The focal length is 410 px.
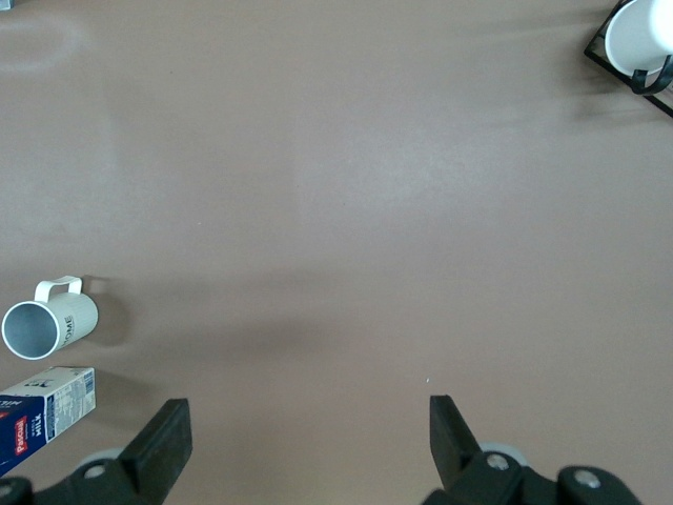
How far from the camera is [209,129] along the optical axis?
622 millimetres

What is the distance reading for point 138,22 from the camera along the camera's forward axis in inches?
23.94

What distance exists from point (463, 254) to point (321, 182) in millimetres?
245

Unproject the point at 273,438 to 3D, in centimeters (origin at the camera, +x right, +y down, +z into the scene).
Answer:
(-10.8, 30.6, 67.4)

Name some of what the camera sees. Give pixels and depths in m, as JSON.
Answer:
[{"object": "cup", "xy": [46, 322], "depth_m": 0.598}, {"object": "milk", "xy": [42, 416], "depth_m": 0.548}]

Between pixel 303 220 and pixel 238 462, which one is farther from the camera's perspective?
pixel 238 462

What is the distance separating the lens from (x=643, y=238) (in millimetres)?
615

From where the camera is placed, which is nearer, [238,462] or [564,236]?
[564,236]

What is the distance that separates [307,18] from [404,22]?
0.469 feet

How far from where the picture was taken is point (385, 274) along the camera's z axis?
0.64 metres

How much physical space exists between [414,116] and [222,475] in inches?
26.14

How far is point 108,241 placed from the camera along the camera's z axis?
0.65 m

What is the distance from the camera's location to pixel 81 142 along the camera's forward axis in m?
0.63

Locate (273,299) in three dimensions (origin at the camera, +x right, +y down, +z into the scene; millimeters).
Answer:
(-104, 72, 648)

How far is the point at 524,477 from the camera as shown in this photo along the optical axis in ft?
0.33

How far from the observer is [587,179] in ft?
2.00

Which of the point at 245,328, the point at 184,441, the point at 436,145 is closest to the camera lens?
the point at 184,441

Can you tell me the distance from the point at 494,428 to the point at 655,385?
26.1 centimetres
